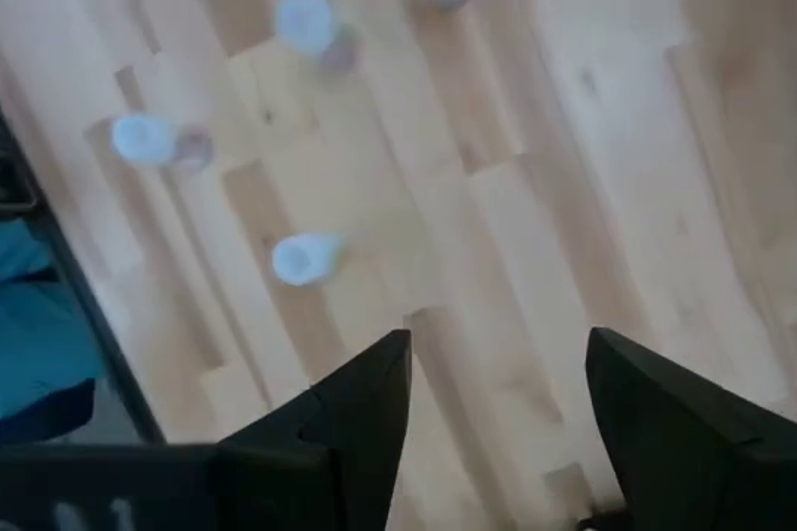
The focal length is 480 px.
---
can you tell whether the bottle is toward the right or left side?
left
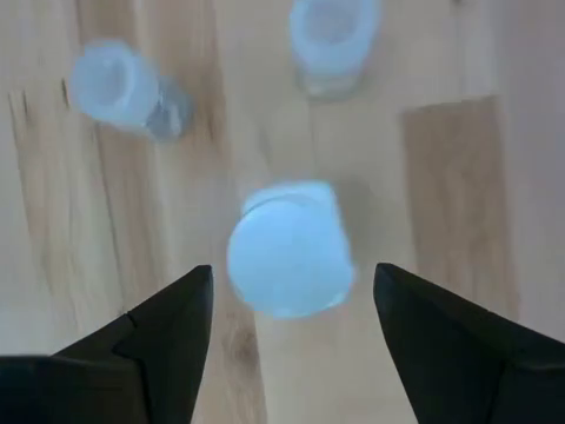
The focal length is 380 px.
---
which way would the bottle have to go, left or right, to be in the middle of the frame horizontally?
right
